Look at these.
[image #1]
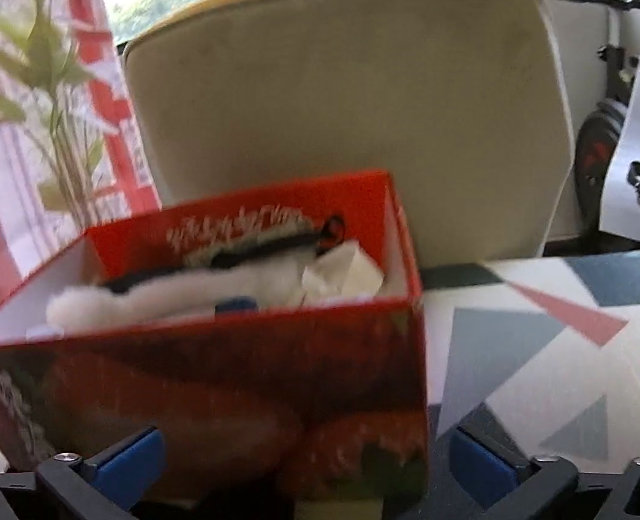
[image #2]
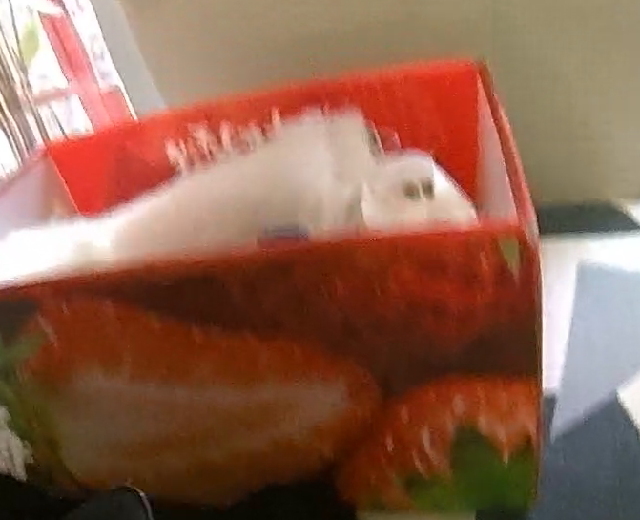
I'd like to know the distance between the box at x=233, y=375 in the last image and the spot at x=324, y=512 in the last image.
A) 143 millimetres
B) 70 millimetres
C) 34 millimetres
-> B
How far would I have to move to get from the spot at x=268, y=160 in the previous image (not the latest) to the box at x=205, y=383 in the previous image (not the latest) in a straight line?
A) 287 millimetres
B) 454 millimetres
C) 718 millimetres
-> A
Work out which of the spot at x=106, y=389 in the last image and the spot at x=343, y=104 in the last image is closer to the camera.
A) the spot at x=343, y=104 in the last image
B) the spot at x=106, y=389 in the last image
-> B
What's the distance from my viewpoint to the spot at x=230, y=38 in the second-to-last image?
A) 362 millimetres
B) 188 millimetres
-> A
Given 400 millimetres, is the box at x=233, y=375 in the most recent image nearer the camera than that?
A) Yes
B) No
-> A
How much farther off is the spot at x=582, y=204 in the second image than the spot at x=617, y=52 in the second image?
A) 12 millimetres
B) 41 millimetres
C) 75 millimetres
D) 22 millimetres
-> C
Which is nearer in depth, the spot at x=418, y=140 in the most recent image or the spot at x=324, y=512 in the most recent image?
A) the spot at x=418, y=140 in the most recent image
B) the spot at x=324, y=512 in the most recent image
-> B
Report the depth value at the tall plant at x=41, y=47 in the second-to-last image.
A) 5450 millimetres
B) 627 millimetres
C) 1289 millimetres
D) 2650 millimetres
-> B
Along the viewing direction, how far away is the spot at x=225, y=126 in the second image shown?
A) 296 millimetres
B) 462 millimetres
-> B
